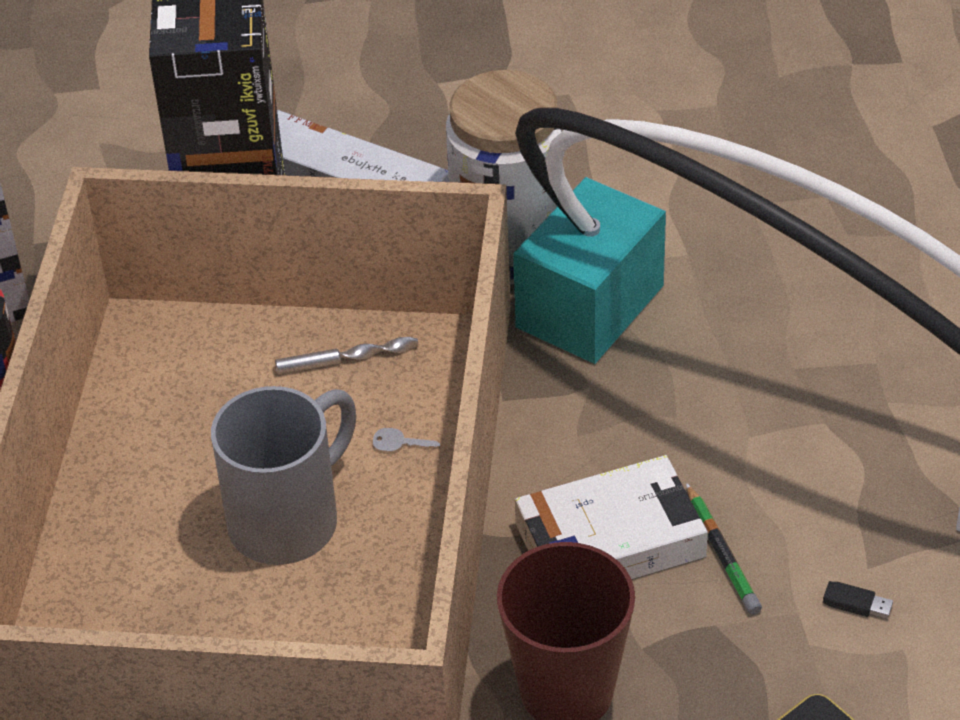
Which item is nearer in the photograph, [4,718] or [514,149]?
[4,718]

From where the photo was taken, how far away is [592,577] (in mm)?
1415

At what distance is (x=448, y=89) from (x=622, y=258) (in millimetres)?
309

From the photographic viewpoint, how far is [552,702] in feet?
4.60

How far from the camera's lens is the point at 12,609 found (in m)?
1.49

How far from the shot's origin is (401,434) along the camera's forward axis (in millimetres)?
1590

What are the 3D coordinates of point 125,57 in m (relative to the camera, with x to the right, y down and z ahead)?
(-0.285, -0.243, 1.887)

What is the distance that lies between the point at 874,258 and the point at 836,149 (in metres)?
0.12

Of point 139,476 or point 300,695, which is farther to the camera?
point 139,476

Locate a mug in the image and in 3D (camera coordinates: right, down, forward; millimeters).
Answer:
(291, 493), at (-118, 84, 1473)

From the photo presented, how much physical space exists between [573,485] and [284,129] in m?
0.40

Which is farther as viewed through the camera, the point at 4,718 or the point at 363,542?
the point at 363,542

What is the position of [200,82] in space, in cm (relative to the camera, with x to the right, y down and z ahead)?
(-18.6, -18.4, 155.9)

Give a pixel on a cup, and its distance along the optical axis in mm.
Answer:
(566, 615), 1442 mm

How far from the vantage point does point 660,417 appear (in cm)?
160.1

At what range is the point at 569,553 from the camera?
4.621 feet

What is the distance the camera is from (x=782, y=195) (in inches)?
68.86

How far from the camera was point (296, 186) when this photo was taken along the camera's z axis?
5.236 feet

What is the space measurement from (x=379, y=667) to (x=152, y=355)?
412 mm
